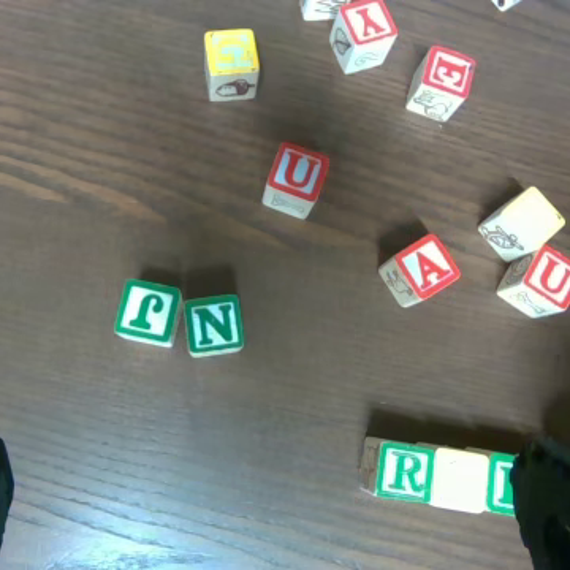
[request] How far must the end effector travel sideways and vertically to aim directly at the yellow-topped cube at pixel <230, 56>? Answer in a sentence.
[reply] It needs 0.015 m to the left and 0.060 m up.
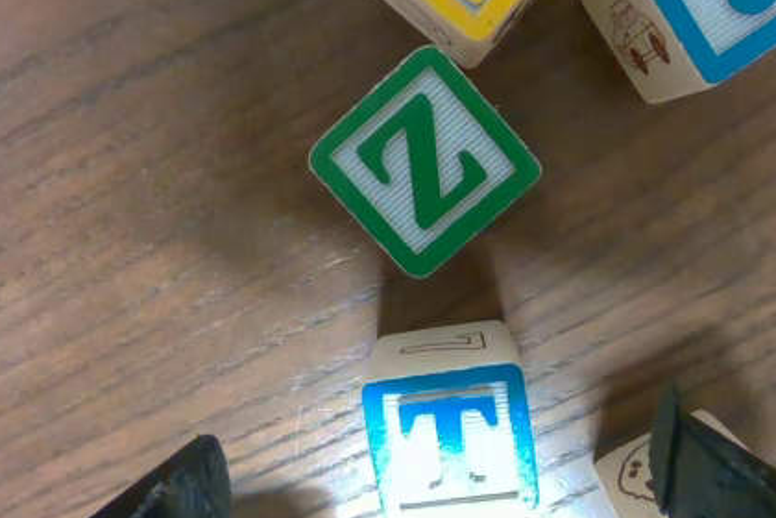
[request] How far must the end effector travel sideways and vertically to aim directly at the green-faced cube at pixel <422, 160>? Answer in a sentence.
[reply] It needs 0.001 m to the left and 0.044 m up.
